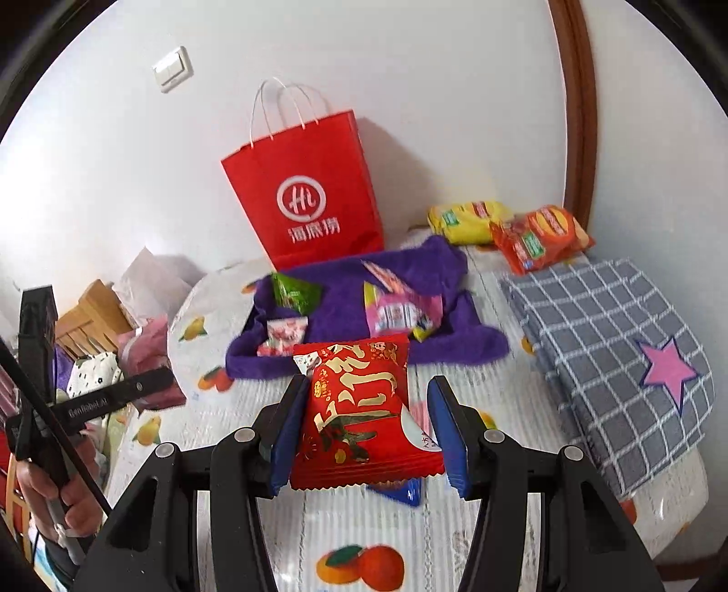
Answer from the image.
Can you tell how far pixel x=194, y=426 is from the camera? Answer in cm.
33.2 centimetres

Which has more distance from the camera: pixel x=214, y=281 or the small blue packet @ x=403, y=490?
pixel x=214, y=281

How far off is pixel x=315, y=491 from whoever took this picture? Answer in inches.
9.7 inches

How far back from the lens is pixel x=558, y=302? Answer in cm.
31.4 centimetres

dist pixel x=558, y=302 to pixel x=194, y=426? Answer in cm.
54.4 centimetres

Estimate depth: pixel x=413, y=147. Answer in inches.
19.0 inches

